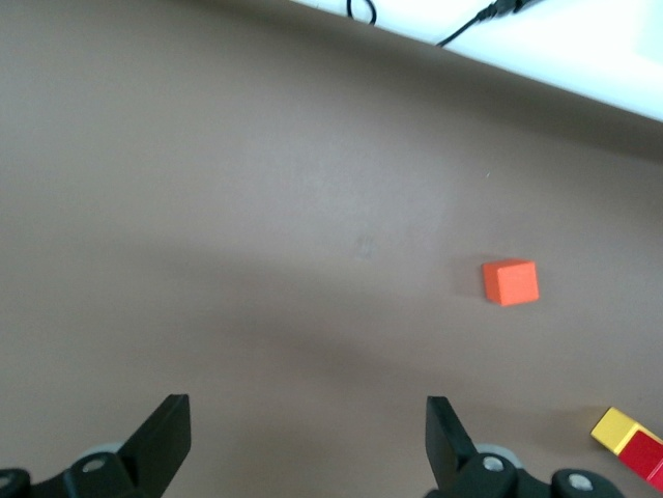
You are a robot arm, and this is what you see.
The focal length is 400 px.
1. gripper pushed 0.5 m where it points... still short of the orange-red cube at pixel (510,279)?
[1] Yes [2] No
[2]
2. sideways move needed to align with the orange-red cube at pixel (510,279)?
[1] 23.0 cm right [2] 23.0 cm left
[1]
